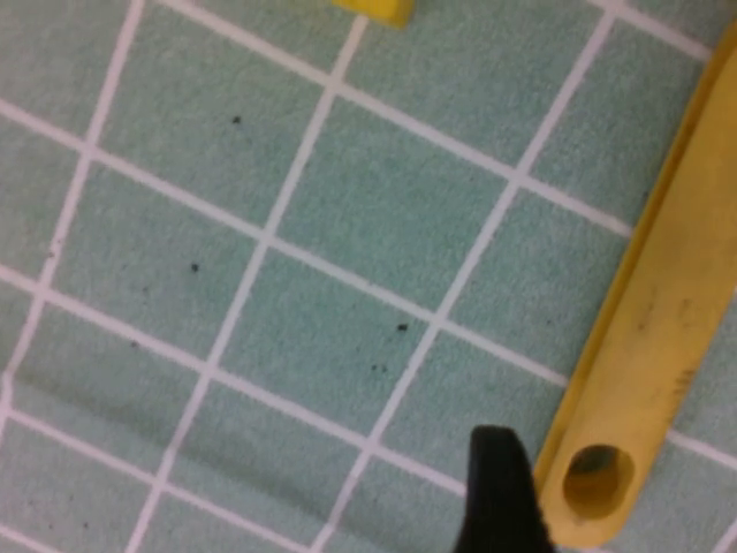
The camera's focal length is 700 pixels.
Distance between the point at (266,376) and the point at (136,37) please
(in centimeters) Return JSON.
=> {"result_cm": 8.9}
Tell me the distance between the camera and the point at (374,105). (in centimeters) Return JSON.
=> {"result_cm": 16.2}
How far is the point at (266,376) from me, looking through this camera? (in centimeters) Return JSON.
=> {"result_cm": 18.7}
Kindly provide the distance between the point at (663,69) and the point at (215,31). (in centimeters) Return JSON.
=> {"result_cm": 10.0}
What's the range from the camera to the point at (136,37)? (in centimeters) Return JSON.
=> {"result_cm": 16.4}
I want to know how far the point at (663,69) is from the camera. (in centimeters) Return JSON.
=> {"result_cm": 15.3}
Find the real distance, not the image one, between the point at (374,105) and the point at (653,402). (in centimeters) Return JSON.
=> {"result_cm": 9.2}
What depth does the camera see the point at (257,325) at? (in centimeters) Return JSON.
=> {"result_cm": 18.3}
